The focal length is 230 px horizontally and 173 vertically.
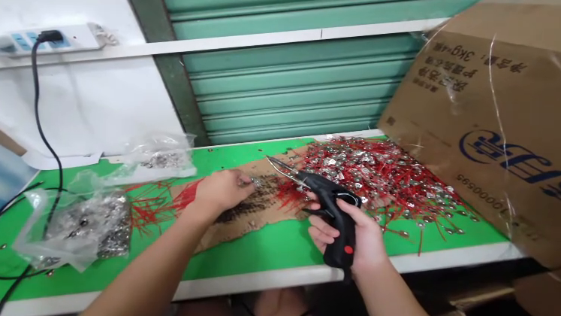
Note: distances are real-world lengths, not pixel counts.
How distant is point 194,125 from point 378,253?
49.4 centimetres

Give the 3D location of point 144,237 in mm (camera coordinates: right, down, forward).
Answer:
(-252, 193, 428)

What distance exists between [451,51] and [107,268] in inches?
30.72

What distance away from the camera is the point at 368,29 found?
438mm

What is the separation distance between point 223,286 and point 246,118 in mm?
470

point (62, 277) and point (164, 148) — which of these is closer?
point (62, 277)

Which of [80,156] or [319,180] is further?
[80,156]

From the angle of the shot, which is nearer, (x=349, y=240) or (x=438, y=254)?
(x=349, y=240)

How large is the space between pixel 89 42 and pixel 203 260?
1.707 feet

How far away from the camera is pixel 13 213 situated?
457mm

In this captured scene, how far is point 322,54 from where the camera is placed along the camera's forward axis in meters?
0.495

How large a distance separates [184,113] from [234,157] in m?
0.196

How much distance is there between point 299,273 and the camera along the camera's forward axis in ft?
1.320

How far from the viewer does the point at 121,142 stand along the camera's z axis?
57.5cm

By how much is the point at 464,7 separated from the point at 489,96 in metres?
0.249

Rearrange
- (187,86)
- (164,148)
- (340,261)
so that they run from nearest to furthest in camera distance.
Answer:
(340,261) < (187,86) < (164,148)

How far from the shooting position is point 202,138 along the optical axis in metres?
0.618

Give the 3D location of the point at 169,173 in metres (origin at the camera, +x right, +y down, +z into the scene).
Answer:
(-0.261, 0.046, 0.528)

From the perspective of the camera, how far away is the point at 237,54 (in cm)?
44.5

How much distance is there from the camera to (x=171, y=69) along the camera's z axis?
42.9 centimetres

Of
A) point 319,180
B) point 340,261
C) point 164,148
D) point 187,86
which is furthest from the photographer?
point 164,148

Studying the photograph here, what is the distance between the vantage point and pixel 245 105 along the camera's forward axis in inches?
23.00

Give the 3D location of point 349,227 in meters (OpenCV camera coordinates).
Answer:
(0.099, 0.133, 0.400)
